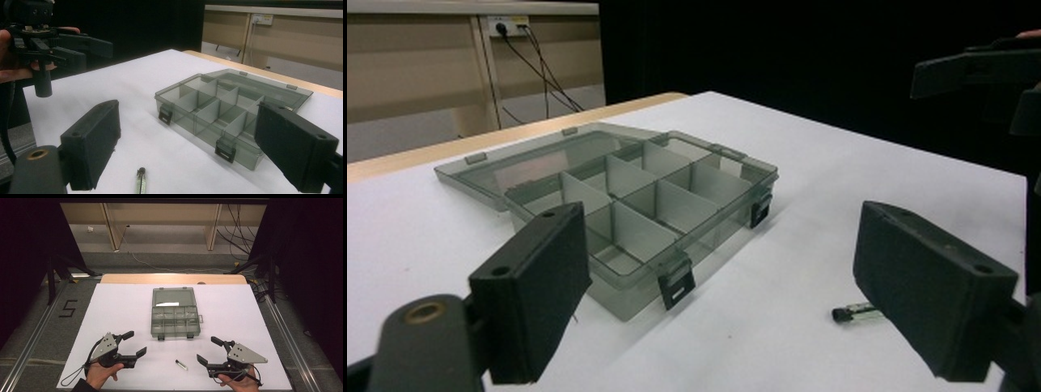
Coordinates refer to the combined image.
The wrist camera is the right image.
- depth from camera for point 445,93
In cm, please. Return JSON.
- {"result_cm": 128.8}
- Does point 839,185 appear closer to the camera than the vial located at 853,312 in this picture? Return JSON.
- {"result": false}
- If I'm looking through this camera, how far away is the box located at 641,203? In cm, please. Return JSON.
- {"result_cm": 28.7}
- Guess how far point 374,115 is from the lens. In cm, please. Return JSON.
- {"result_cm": 111.2}
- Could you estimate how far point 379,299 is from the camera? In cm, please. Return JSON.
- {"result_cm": 21.4}
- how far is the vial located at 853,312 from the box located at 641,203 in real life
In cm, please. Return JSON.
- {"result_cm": 17.1}
